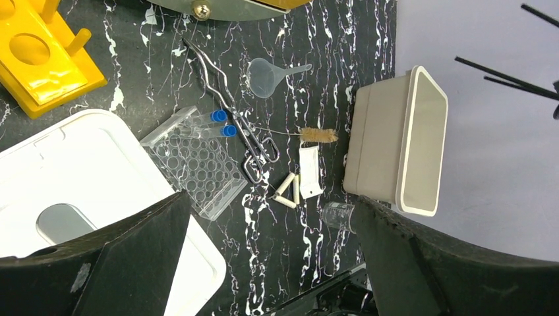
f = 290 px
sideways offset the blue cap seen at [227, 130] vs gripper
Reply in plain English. Looks like 5.0 centimeters to the left.
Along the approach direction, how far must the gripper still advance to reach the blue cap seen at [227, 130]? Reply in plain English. That'd be 14.9 centimeters.
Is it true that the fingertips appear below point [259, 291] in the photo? No.
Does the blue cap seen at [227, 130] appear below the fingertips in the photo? No.
